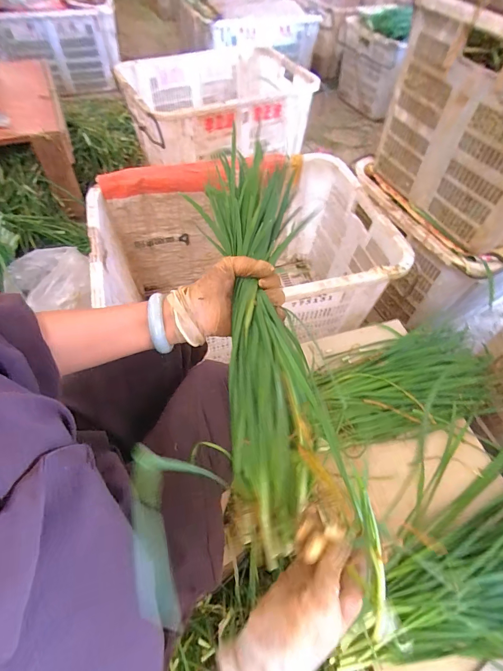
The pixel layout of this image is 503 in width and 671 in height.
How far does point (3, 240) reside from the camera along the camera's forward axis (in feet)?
3.506

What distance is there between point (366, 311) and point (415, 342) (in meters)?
0.181

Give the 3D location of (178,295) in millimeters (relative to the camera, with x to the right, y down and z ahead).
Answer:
(-78, -43, 354)

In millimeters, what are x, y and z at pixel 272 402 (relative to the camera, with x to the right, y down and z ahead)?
(21, 67, 336)

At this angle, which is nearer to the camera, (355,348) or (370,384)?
(370,384)

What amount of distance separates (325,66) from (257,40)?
59.6 cm

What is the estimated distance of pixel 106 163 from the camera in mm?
1357

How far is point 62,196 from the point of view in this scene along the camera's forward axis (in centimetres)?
114.2

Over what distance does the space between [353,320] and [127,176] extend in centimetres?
68.5

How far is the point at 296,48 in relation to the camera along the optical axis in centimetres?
192.1

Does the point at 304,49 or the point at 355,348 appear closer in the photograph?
the point at 355,348

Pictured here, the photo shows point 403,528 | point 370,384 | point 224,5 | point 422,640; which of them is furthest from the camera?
point 224,5

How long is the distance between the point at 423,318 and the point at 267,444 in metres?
0.791

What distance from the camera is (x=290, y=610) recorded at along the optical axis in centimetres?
25.3

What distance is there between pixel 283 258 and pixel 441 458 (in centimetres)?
81.2

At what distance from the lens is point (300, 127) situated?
140.7 centimetres

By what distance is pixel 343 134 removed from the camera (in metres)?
1.926

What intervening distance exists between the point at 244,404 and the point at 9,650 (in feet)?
0.775

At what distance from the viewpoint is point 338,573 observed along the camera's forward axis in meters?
0.267

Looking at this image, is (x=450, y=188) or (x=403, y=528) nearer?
(x=403, y=528)

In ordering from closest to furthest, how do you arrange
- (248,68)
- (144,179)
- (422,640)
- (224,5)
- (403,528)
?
(422,640) < (403,528) < (144,179) < (248,68) < (224,5)

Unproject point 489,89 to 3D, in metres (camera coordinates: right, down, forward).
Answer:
(0.411, -0.426, 0.576)

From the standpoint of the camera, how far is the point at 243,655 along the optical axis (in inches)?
9.83
